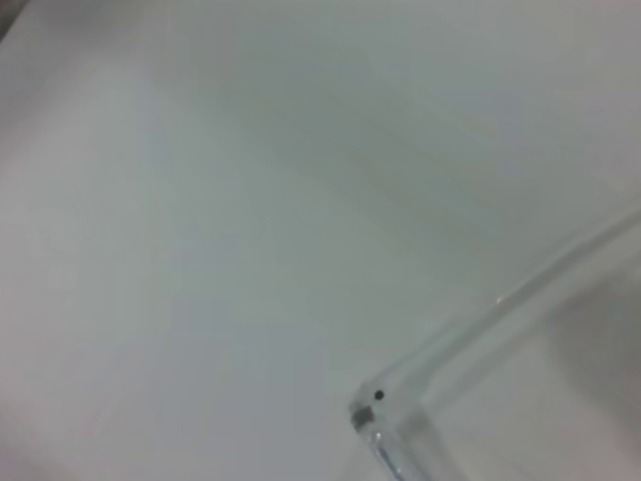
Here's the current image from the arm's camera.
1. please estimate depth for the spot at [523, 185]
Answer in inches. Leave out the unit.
9.8
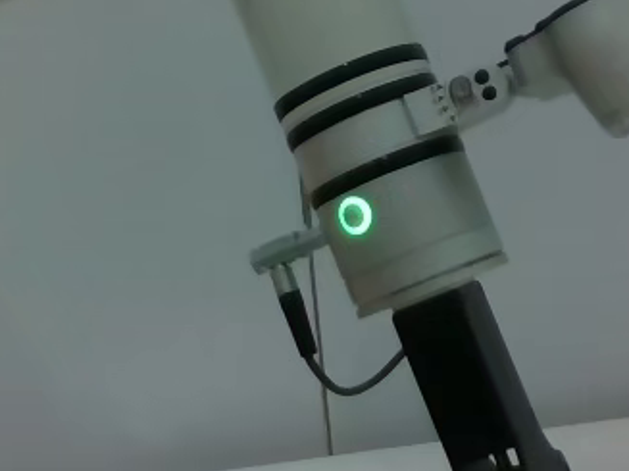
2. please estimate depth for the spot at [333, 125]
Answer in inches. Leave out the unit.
17.6
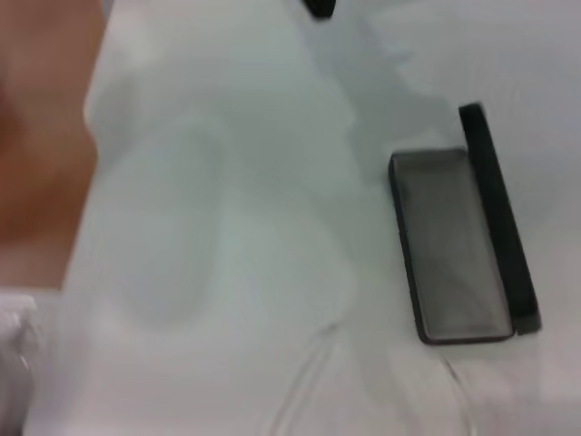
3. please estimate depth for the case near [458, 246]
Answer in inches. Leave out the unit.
16.8
